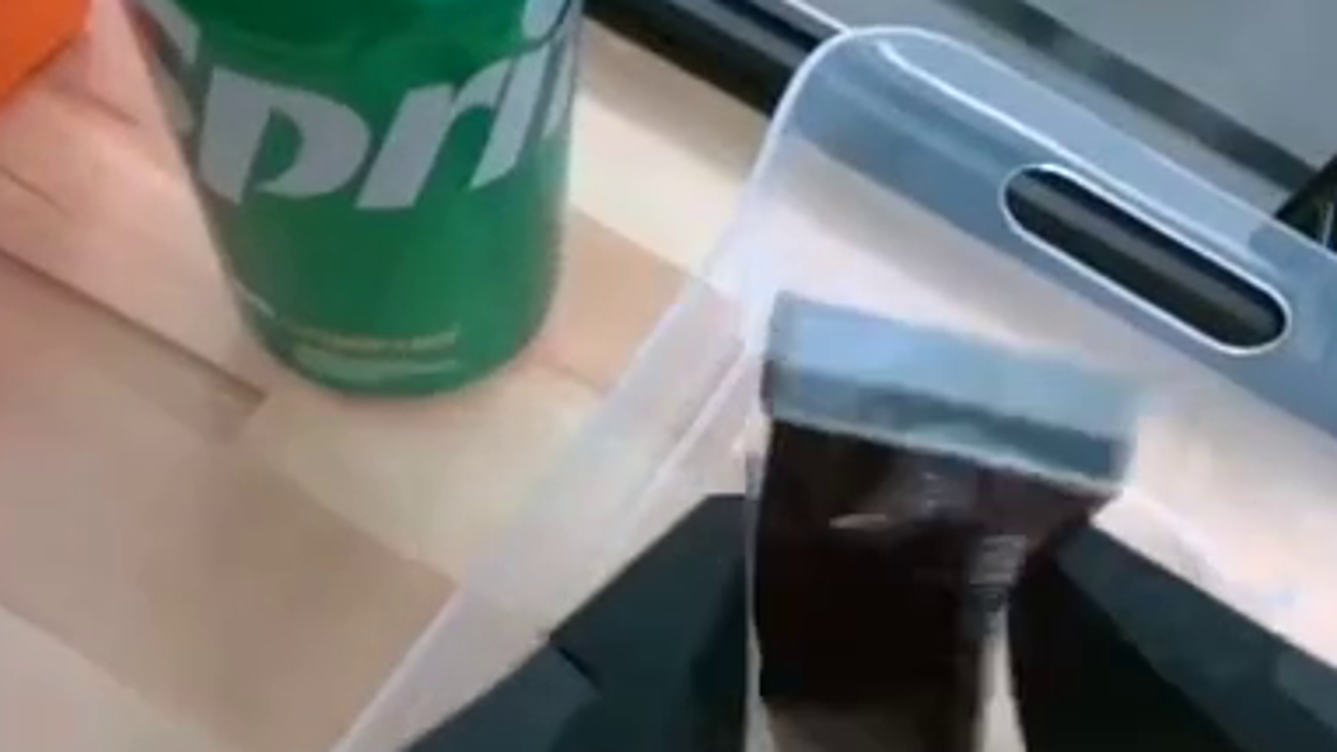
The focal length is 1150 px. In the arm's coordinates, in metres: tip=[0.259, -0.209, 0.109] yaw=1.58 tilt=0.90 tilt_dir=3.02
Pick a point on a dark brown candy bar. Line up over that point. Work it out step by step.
Dark brown candy bar: pixel (890, 624)
Spot straight below the gripper: (908, 564)
Gap right in the picture ≈ -0.003 m
Gap up in the picture ≈ -0.008 m
Picture right, in the arm's axes = (cos(yaw), sin(yaw)) = (cos(1.58), sin(1.58)) = (-0.009, 1.000)
Picture up, in the arm's axes = (-sin(yaw), cos(yaw)) = (-1.000, -0.009)
Move = gap right · picture right + gap up · picture up = -0.003 · (-0.009, 1.000) + (-0.008) · (-1.000, -0.009) = (0.008, -0.003) m
Goal = tip + move = (0.259, -0.209) + (0.008, -0.003) = (0.267, -0.212) m
Length of the move = √(0.008² + (-0.003)²) = 0.009 m
Already lined up (within 0.02 m)? 0.009 < 0.02, so yes
